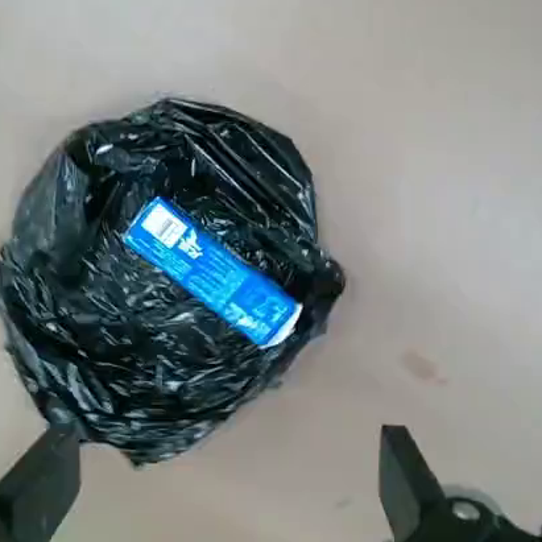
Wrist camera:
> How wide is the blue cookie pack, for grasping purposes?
My estimate is 56 millimetres.
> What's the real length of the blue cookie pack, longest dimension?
It's 188 millimetres long.
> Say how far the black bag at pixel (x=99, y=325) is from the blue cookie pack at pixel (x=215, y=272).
roughly 164 millimetres
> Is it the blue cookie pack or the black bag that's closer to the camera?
The nearer one is the blue cookie pack.
